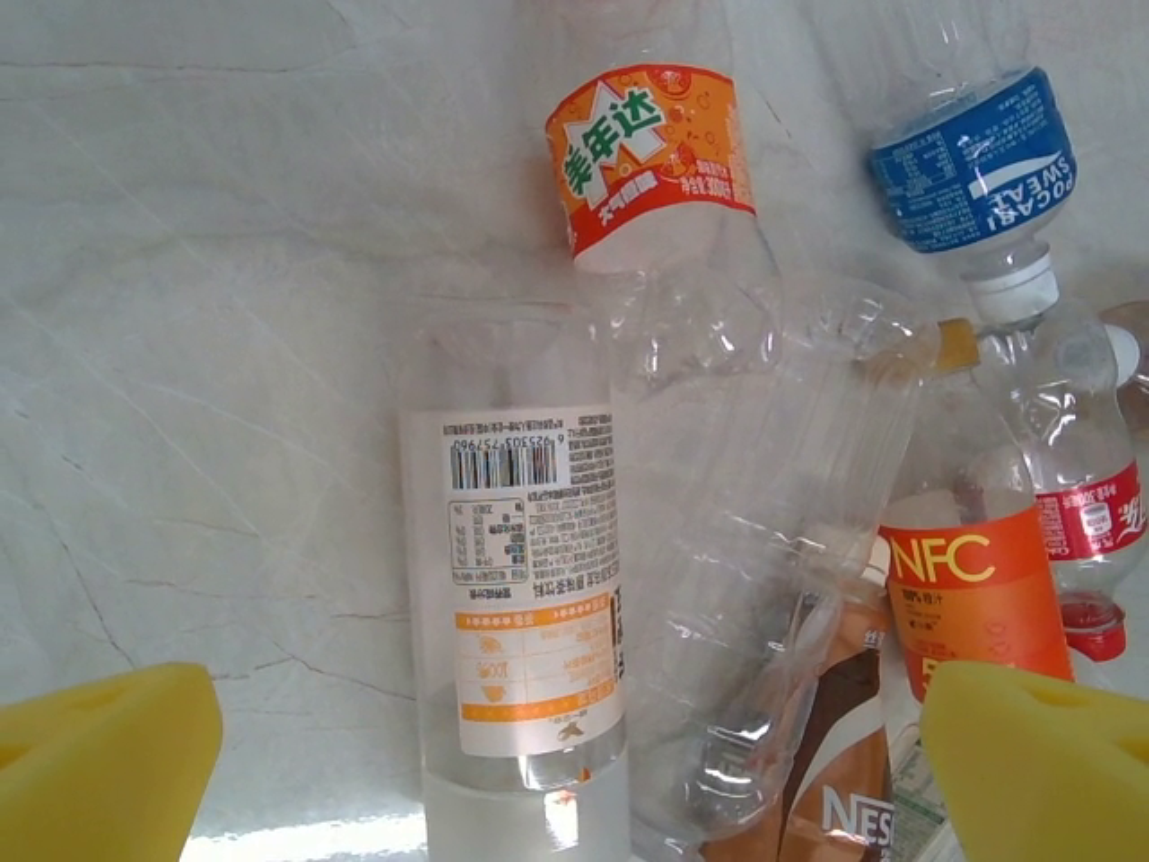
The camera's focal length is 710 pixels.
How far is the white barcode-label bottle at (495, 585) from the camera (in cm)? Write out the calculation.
Physical span ≈ 5.3 cm
Opposite edges: (412, 590), (618, 580)
Span in pixels = √((618 − 412)² + (590 − 580)²) = 206 px
Distance = focal length × physical span ÷ span in pixels = 710 × 5.3 ÷ 206 = 18.3 cm
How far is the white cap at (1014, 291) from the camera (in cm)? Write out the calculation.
Physical span ≈ 1.9 cm
Opposite edges: (1009, 273), (1022, 318)
Span in pixels = √((1022 − 1009)² + (318 − 273)²) = 47 px
Distance = focal length × physical span ÷ span in pixels = 710 × 1.9 ÷ 47 = 28.7 cm
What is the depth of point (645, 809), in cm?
22.0
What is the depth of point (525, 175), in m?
0.227
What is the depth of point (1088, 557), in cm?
28.3
